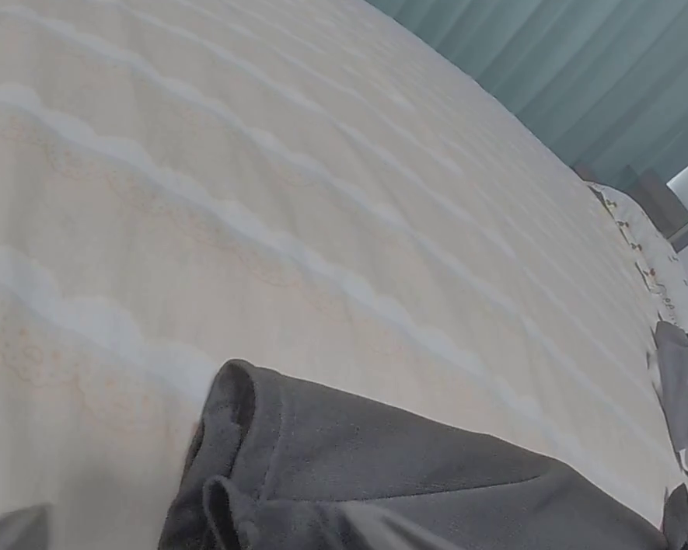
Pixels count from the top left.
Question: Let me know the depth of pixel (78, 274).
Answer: It's roughly 10.7 cm from the lens.

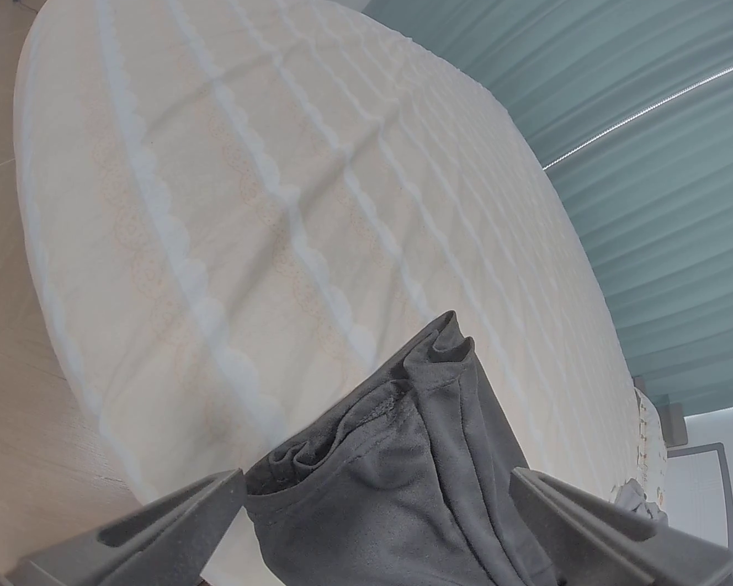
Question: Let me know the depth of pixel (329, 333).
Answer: It's roughly 17.3 cm from the lens.

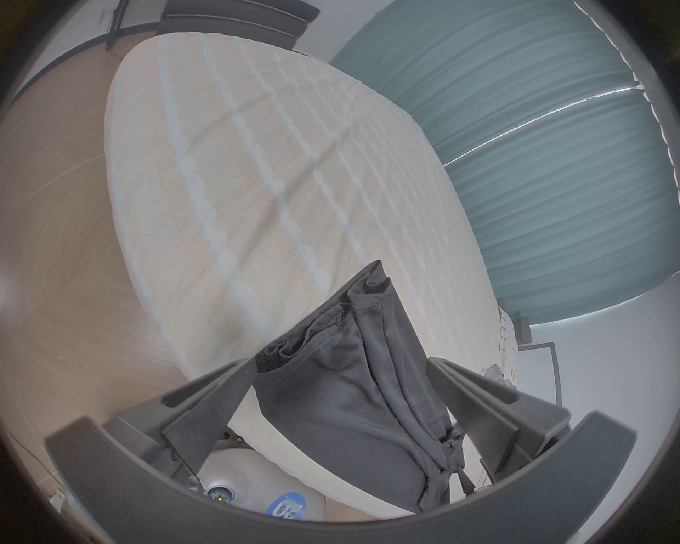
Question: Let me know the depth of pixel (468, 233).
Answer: It's roughly 90.5 cm from the lens.

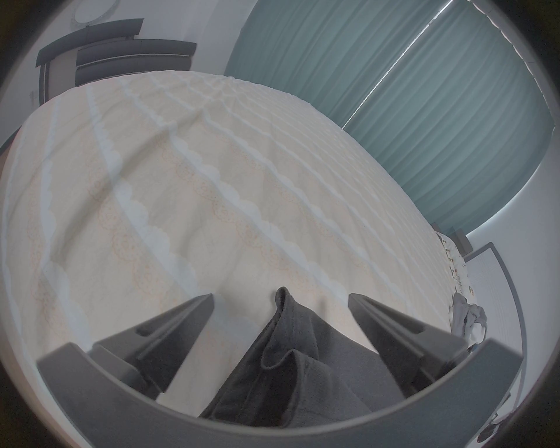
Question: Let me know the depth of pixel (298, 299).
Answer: It's roughly 11.5 cm from the lens.

